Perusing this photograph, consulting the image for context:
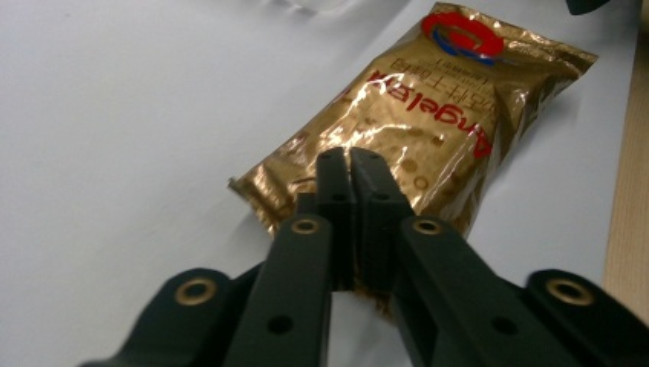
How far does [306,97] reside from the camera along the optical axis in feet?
0.66

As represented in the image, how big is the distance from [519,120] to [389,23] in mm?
132

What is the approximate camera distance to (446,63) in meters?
0.16

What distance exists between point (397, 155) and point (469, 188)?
3.5 cm

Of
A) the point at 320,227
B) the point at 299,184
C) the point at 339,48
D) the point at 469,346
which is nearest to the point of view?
the point at 469,346

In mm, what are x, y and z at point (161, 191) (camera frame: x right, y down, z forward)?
(-81, 4, 165)

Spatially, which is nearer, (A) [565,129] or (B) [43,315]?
(B) [43,315]

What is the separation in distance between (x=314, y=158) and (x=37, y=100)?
18.7 cm

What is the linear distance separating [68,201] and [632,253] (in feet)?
0.88

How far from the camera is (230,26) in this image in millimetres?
243

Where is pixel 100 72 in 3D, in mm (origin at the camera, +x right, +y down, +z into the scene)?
(-146, -72, 214)

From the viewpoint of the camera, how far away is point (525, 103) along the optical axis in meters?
0.16

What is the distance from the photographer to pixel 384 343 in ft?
0.42

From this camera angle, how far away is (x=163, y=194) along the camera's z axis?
0.536 feet

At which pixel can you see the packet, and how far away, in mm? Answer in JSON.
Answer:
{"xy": [427, 98], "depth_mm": 147}

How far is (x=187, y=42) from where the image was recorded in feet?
0.76

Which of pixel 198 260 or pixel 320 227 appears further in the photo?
pixel 198 260

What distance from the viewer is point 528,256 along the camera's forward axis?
0.15 meters
